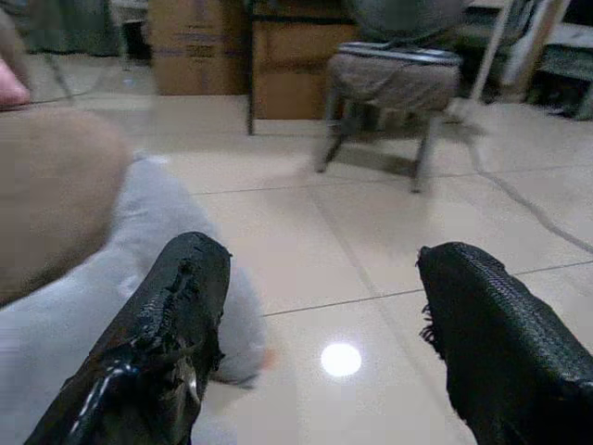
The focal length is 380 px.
- How much distance separates the camera from point (x=136, y=302)?
- 6.6 cm or so.
- depth of point (x=70, y=175)
- 51.4 cm from the camera.
- how far away is point (x=508, y=310) from the camera in this shot
- Roughly 6.7 cm from the viewpoint.
- Does the gap between the lens and point (x=345, y=69) exceed 300 cm? (yes/no)
- No.
- Work out whether point (x=332, y=262) or point (x=435, y=95) is the more distant one.
- Point (x=435, y=95) is the farther one.
- Camera distance of point (x=71, y=331)?
- Close to 33.9 cm.
